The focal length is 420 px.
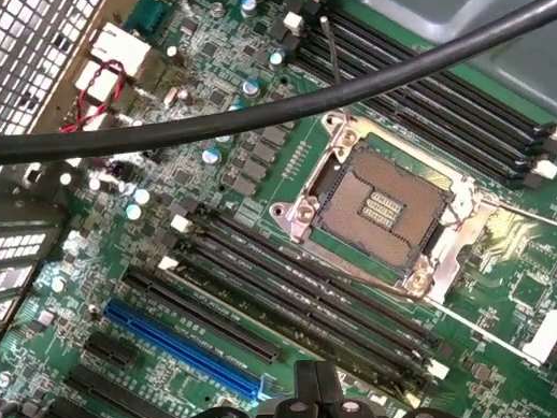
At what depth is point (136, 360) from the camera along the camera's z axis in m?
0.23

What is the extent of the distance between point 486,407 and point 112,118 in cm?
25.4

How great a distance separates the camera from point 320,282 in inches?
8.69

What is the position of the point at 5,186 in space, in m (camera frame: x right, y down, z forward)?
(-0.128, -0.011, 0.199)

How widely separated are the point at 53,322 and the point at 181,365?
0.07 meters

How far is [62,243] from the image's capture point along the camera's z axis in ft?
0.75

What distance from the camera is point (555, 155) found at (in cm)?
21.3

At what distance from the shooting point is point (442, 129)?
227 millimetres

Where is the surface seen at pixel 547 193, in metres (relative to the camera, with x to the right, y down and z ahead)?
(0.147, -0.008, 0.227)

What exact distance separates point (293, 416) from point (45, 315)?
180 mm

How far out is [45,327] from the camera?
0.744 ft

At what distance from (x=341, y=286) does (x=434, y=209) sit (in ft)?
0.21

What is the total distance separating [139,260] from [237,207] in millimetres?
60

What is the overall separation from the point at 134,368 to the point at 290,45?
0.615 feet

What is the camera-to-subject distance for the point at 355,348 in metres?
0.22

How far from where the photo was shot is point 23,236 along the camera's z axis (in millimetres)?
197

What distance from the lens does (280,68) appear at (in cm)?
22.9

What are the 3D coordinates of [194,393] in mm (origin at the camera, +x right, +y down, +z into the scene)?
(-45, 100, 226)
